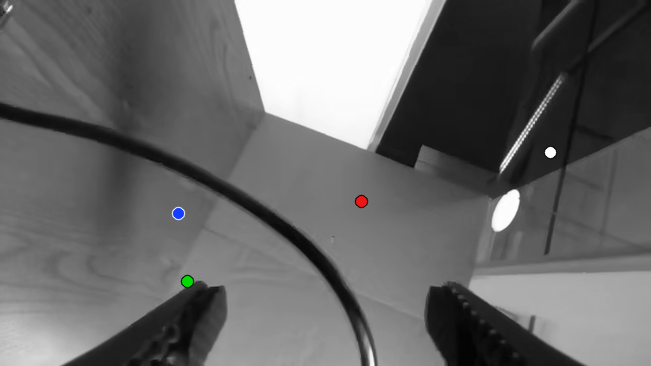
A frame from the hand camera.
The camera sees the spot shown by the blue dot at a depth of 78cm.
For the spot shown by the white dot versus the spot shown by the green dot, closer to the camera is the spot shown by the green dot.
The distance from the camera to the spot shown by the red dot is 100cm.
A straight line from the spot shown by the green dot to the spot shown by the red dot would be 55cm long.
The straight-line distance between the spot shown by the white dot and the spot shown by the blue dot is 205cm.
